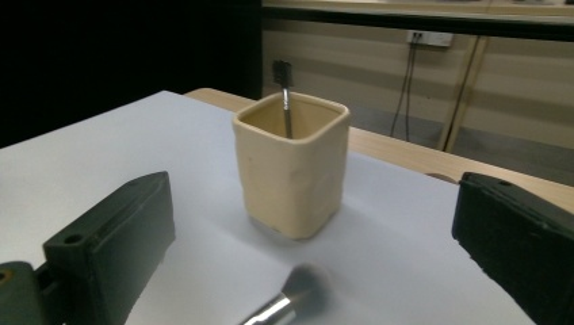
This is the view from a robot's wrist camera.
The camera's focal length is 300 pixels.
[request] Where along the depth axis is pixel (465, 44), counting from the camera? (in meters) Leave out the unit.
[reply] 1.171
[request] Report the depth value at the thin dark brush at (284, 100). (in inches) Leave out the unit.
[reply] 11.1
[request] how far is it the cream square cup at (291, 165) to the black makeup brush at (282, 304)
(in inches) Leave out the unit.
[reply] 3.8
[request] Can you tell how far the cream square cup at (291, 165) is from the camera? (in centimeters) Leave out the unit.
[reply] 21.8
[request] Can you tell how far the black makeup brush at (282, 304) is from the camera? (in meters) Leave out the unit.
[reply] 0.202
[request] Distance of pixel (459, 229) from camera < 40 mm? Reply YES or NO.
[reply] NO.
